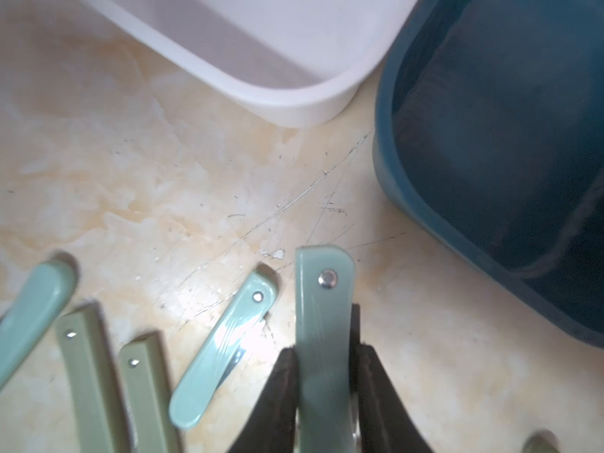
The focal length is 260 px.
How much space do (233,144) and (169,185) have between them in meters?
0.047

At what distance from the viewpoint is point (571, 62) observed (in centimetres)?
14.9

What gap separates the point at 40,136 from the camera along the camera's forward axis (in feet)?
0.564

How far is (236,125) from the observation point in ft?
0.542

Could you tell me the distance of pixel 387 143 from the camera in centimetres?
9.5

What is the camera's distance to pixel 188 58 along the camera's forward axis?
9.9 cm

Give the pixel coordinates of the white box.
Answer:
(274,89)

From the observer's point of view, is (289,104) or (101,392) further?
(101,392)

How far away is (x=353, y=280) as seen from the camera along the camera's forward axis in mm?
92

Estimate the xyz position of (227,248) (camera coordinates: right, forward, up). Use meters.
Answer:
(-0.047, 0.167, -0.013)

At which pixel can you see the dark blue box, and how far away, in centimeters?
(529, 176), 15.2 centimeters

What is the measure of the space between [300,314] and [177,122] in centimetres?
14.2

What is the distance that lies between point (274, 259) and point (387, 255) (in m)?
0.073

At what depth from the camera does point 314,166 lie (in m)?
0.163

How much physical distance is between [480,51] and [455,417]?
0.222 meters

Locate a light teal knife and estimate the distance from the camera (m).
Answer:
(323, 299), 0.090 m

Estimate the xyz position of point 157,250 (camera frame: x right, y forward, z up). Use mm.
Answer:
(-90, 169, -14)

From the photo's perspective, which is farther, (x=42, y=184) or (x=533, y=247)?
(x=42, y=184)

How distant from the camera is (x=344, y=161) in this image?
16.2 cm
